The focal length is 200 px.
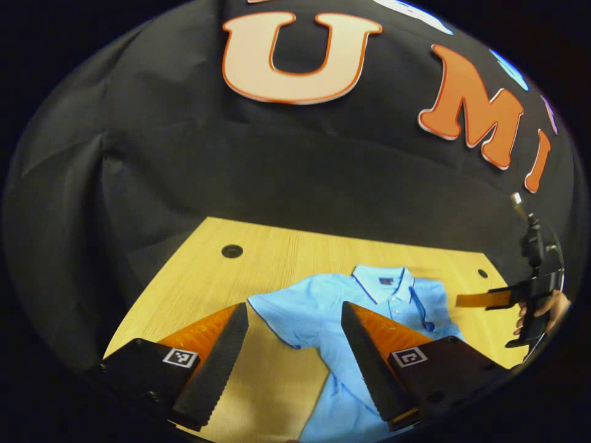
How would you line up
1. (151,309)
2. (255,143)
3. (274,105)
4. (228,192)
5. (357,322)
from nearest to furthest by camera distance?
(357,322) → (151,309) → (274,105) → (255,143) → (228,192)

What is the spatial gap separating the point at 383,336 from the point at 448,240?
2.103ft

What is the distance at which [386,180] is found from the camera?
17.03 inches

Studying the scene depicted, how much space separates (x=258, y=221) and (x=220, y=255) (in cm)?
16.8

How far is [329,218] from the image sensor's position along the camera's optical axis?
547mm

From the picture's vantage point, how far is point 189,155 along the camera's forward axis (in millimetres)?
422

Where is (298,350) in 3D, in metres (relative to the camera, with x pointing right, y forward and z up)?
(0.005, 0.257, -0.238)

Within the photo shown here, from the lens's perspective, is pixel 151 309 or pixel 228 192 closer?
pixel 151 309

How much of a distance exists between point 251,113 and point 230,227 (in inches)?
14.56

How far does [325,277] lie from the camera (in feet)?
1.38

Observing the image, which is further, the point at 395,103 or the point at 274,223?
the point at 274,223

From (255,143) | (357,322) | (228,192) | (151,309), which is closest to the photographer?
(357,322)

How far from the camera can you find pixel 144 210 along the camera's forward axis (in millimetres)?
439

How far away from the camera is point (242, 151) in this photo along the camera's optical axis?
1.404 ft

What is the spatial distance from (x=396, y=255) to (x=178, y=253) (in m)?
0.61

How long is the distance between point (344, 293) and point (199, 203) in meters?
0.47

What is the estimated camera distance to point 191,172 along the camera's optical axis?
1.488 feet

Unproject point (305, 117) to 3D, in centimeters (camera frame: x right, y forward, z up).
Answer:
(2.1, 35.9, 24.6)

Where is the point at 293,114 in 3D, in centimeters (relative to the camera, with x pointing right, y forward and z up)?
(-0.3, 35.6, 25.5)

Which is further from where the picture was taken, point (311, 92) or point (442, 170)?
point (442, 170)

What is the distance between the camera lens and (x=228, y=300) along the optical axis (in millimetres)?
339

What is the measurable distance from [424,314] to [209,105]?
2.358 ft

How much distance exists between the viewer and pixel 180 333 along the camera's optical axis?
0.09 metres
